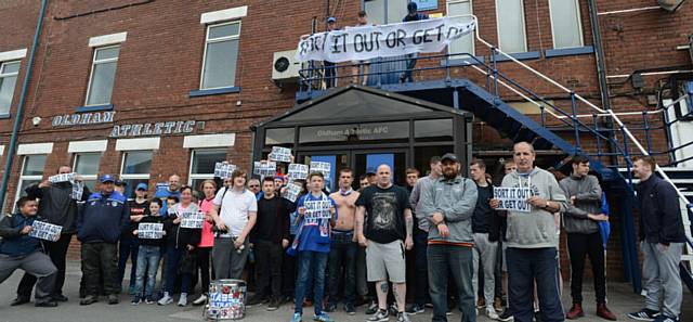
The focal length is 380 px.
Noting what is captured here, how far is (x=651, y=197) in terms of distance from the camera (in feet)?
14.6

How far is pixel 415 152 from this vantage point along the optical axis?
625 centimetres

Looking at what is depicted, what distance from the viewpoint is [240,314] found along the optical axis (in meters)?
4.59

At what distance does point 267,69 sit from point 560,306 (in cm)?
801

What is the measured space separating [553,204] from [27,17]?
15635 mm

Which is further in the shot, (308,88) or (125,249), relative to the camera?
(308,88)

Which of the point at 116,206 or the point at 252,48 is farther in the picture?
the point at 252,48

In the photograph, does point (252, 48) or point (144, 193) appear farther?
point (252, 48)

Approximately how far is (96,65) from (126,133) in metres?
2.89

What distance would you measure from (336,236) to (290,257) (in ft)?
2.76

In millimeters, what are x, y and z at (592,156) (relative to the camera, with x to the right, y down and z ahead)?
(4369, -77, 6797)

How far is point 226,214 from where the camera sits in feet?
16.7

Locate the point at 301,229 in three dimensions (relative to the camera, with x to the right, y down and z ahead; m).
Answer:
(-0.55, 0.84, 4.71)

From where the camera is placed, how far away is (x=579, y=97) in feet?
23.8

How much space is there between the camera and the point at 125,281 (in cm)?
731

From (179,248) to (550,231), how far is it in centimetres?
488

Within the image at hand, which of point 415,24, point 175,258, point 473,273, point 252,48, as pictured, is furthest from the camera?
point 252,48

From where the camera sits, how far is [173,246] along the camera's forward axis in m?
5.62

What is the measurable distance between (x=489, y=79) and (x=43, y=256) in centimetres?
830

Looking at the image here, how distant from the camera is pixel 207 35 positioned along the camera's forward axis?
10.5m

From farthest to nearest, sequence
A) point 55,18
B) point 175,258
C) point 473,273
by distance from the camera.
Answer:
point 55,18 > point 175,258 > point 473,273

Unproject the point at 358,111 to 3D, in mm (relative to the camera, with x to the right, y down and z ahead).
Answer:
(220, -880, 6773)

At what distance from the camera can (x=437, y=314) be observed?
380 centimetres
